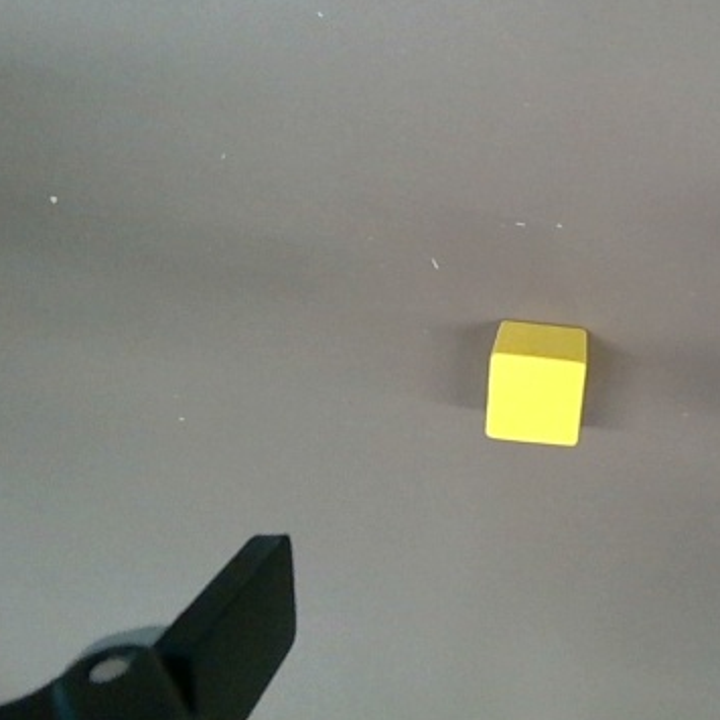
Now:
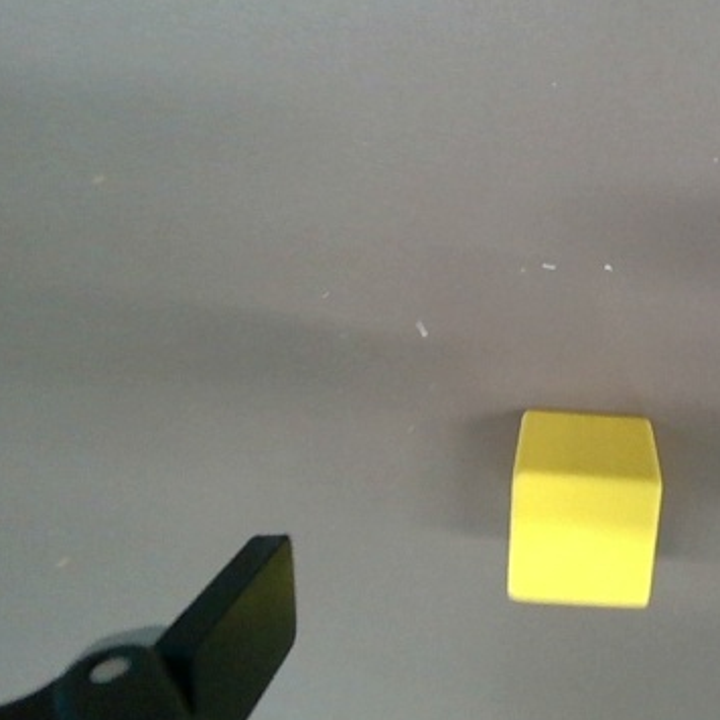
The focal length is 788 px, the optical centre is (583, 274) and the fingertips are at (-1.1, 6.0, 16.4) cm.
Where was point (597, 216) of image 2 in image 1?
[558, 192]
